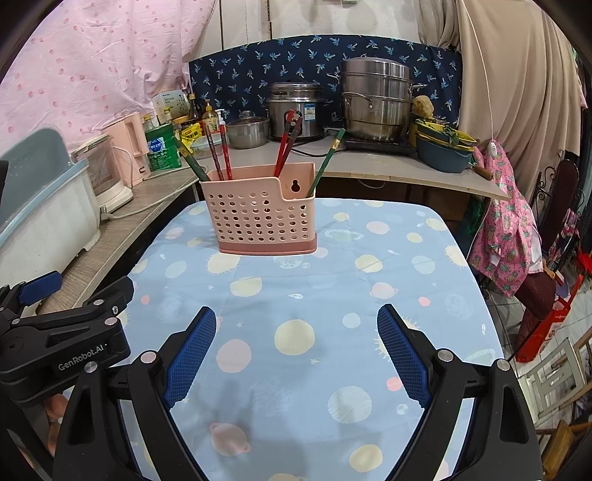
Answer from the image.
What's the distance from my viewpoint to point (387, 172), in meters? 0.627 m, roughly.
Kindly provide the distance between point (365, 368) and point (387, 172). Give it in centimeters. Close to 56.7 cm.
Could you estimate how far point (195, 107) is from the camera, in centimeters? Approximately 92.2 cm.
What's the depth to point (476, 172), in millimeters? Roughly 695 mm.
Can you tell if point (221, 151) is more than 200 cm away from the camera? No
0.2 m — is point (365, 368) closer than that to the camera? No
